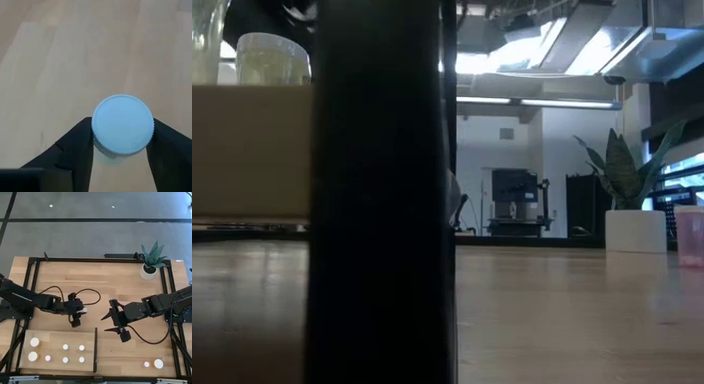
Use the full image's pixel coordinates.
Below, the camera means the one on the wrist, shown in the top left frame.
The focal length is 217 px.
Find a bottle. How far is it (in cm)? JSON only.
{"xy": [122, 124], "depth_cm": 9.1}
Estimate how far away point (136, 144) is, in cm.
8.8
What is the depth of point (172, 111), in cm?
21.6
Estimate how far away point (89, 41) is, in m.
0.256
